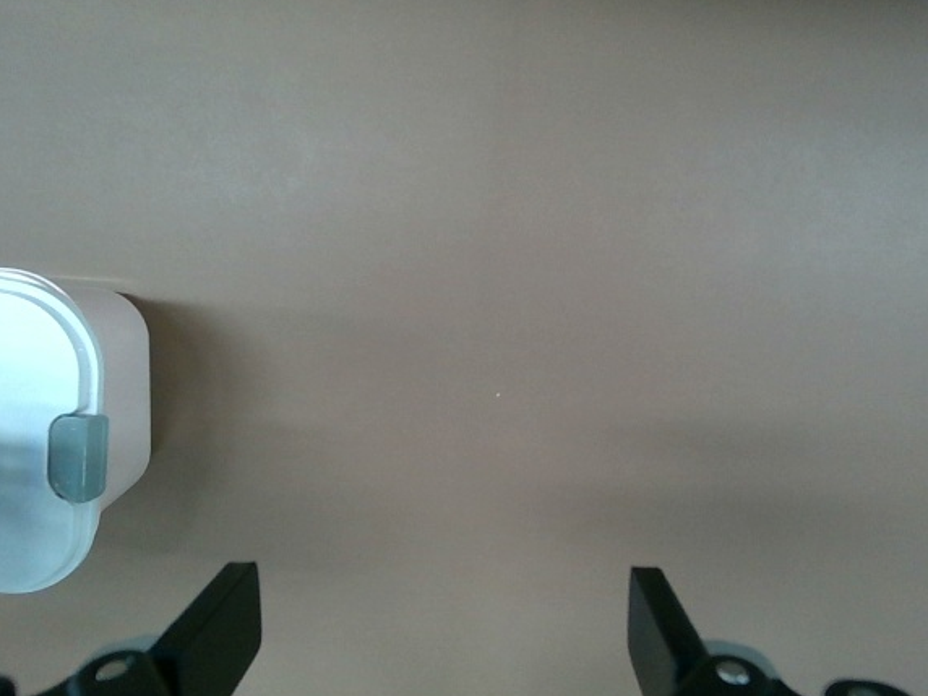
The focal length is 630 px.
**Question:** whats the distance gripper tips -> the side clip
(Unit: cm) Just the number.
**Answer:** 40

